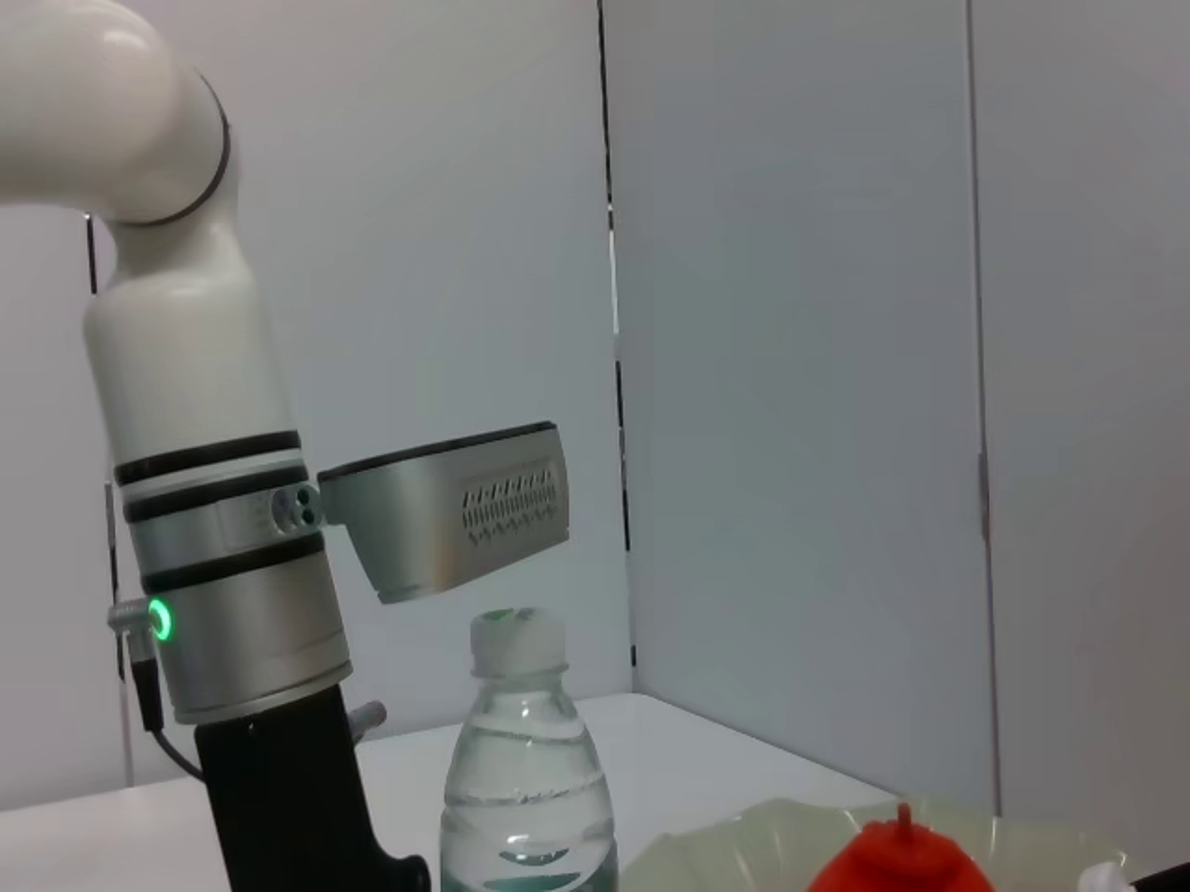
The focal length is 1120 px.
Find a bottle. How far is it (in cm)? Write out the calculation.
Position in the image: (527, 818)
Edge pixels: (454, 750), (595, 750)
Size in pixels = 595 − 454 = 141 px
Actual size ≈ 4.9 cm
Depth = focal length × actual size / size in pixels = 1120 × 4.9 / 141 = 38.9 cm
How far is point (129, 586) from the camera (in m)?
0.800
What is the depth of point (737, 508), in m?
0.833
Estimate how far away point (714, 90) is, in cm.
82.0
